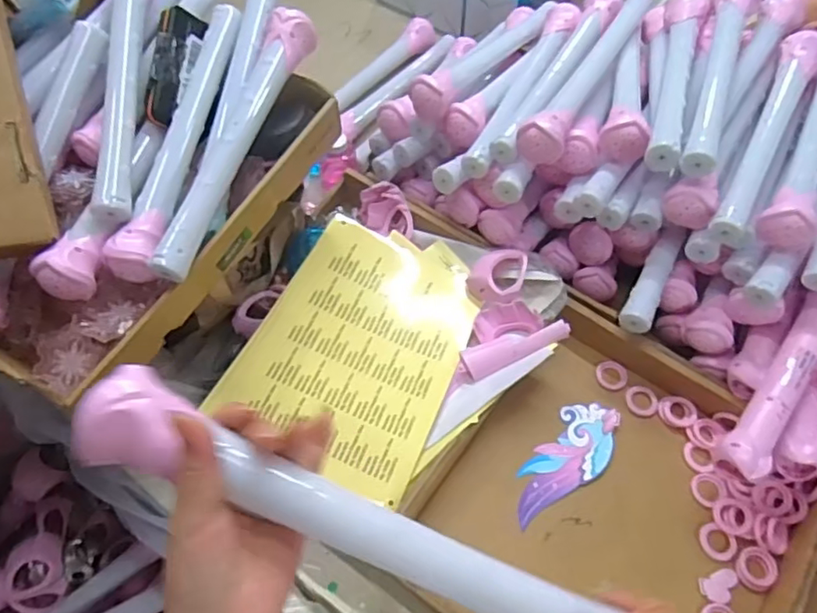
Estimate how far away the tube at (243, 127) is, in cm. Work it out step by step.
Edge pixels: (303, 13), (169, 279)
Physical size ≈ 28.5 cm
Apparent size = √((303 - 169)² + (279 - 13)²) = 298 px
Focal length ≈ 600 px
Distance from the camera = focal length · physical size / apparent size = 600 · 28.5 / 298 = 57.4 cm
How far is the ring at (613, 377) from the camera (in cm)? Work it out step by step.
Edge pixels: (595, 375), (628, 375)
Physical size ≈ 4.0 cm
Apparent size = 628 - 595 = 33 px
Distance from the camera = focal length · physical size / apparent size = 600 · 4.0 / 33 = 72.7 cm
